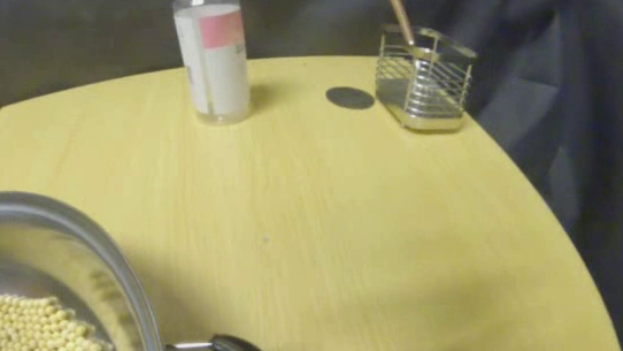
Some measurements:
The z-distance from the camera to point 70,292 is 0.166 m.
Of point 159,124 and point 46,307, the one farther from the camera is point 159,124.
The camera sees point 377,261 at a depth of 0.239 m.
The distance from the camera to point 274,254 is 0.238 m.
